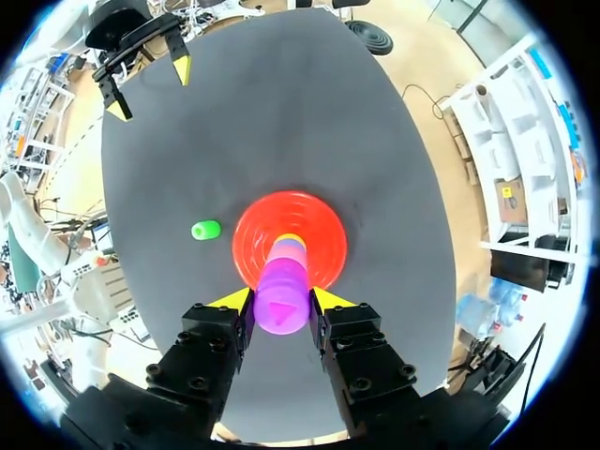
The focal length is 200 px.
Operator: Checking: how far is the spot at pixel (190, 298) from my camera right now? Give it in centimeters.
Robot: 30.6 centimeters
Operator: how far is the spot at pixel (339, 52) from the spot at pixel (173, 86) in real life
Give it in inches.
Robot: 14.1 inches
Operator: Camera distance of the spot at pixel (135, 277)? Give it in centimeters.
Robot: 31.3 centimeters
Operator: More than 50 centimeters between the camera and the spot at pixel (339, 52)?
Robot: No
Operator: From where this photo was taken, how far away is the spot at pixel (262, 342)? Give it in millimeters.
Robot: 300 millimeters
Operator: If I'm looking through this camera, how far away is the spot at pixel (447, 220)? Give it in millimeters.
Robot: 286 millimeters
